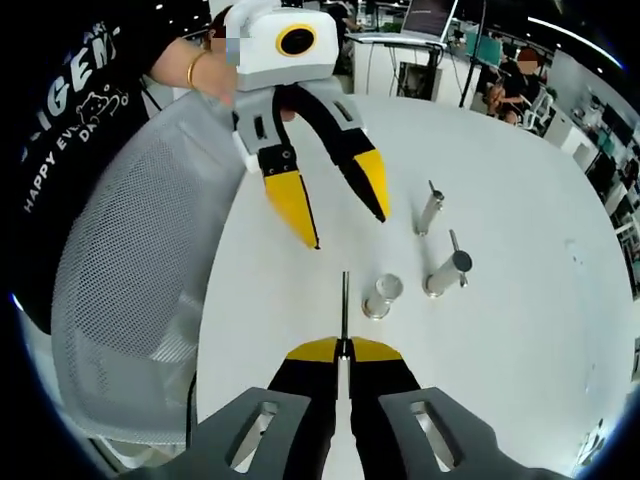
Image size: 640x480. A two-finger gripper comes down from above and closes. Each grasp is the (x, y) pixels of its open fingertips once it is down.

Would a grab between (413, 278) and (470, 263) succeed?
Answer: Yes

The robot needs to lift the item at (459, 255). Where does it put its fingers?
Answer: [[412, 277], [475, 272]]

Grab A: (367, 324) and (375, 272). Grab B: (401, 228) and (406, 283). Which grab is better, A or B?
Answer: A

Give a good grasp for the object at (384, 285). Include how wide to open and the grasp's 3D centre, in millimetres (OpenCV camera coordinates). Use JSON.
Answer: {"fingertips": [[360, 285], [403, 313]], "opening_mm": 41, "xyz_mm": [38, 43, 159]}

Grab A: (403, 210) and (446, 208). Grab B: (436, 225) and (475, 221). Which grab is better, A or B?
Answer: A

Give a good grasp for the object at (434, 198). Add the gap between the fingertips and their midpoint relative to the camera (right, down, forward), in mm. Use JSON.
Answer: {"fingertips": [[411, 216], [444, 213]], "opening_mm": 39, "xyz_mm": [97, -30, 200]}

